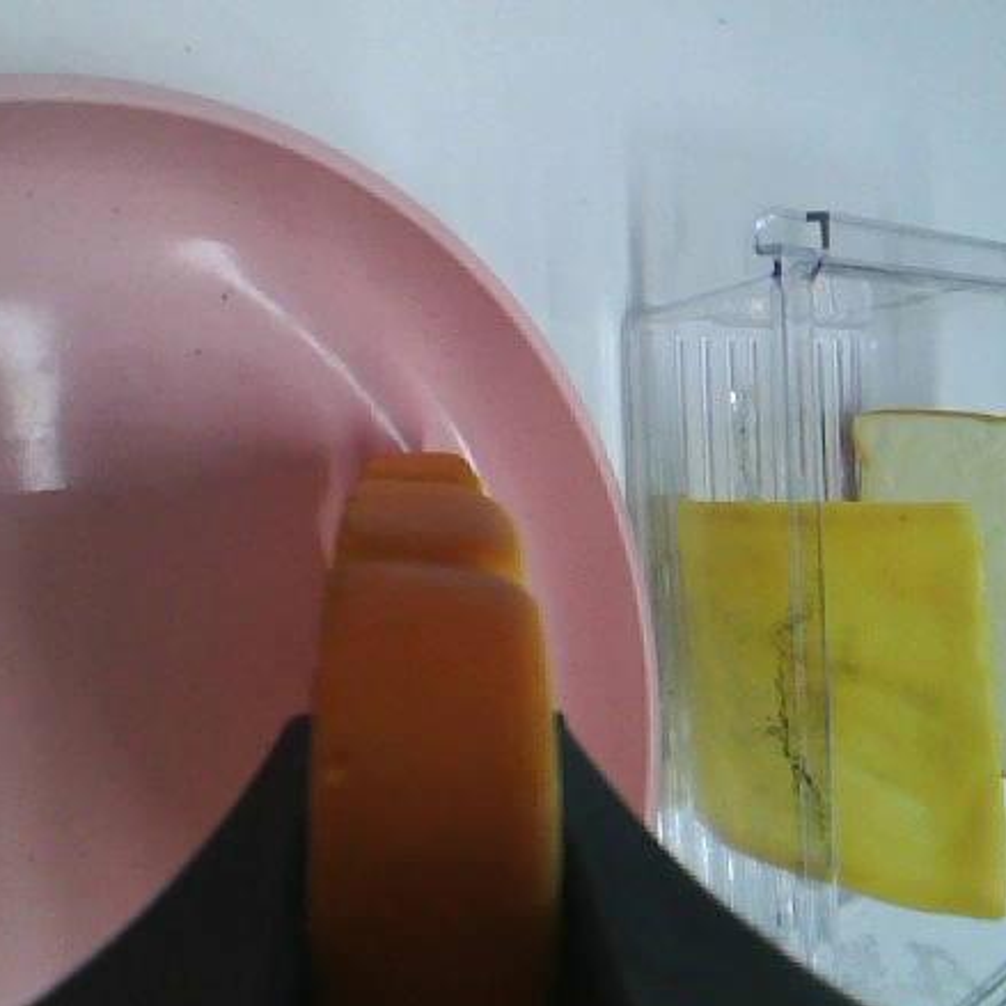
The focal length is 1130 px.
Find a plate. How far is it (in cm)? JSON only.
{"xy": [58, 356], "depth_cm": 17.2}
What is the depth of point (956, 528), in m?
0.214
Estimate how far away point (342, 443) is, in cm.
20.6
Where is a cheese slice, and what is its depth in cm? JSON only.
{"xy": [837, 608], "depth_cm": 23.2}
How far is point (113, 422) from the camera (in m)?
0.178
